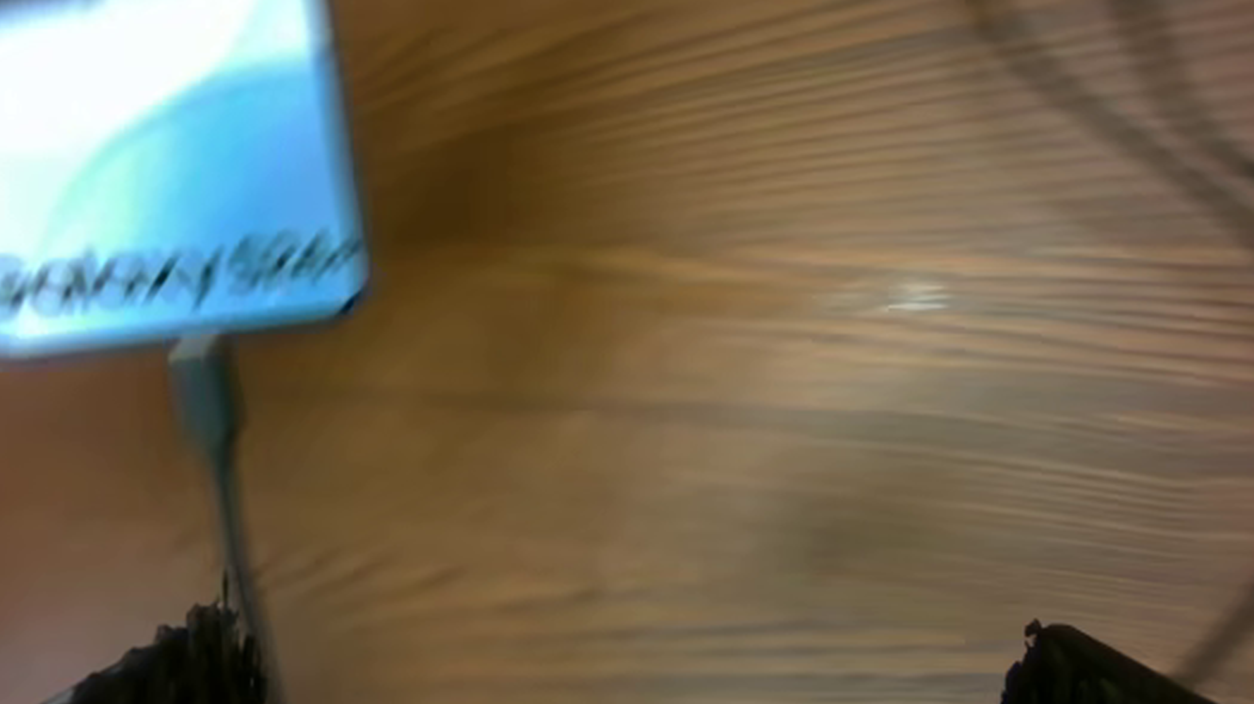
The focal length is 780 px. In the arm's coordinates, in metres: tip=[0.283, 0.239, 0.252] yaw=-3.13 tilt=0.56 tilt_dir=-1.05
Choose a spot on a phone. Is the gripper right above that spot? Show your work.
Phone: at (125, 110)
Spot straight below the gripper: (825, 487)
Offset right in the picture ≈ -0.119 m
Offset up in the picture ≈ 0.091 m
Picture right, in the arm's axes = (cos(yaw), sin(yaw)) = (cos(-3.13), sin(-3.13)) = (-1.000, -0.012)
Picture up, in the arm's axes = (-sin(yaw), cos(yaw)) = (0.012, -1.000)
Move = offset right × picture right + offset up × picture up = -0.119 × (-1.000, -0.012) + 0.091 × (0.012, -1.000) = (0.120, -0.090) m
Target = tip + move = (0.283, 0.239) + (0.120, -0.090) = (0.403, 0.149) m
Length of the move = √(0.120² + (-0.090)²) = 0.150 m
Lined up (within 0.02 m)? 0.150 ≥ 0.02, so no
